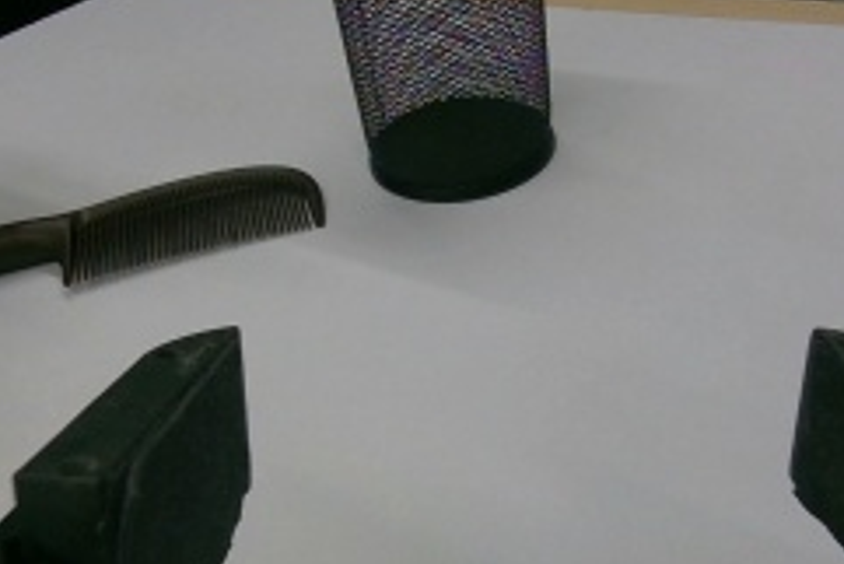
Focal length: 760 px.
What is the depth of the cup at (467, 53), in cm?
29.1
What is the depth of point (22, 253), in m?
0.313
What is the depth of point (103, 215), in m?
0.322
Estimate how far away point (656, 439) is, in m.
0.211
